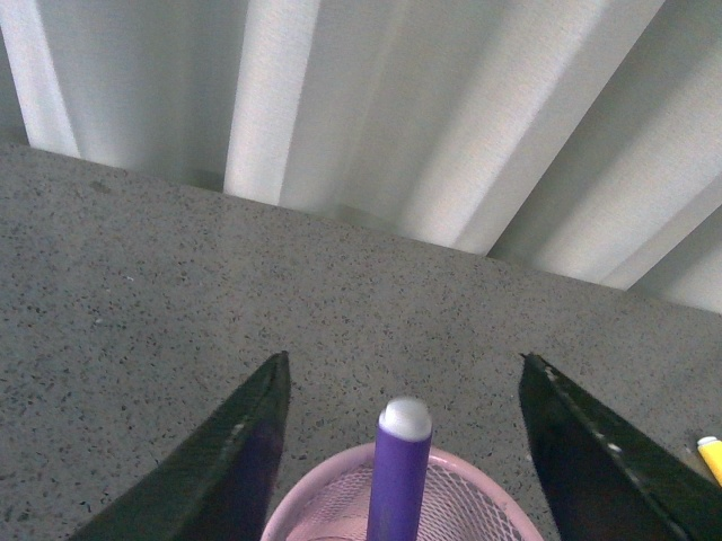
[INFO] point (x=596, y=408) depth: 8 centimeters
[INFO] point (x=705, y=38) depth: 29 centimeters
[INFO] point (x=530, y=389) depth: 9 centimeters
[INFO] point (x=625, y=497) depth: 6 centimeters
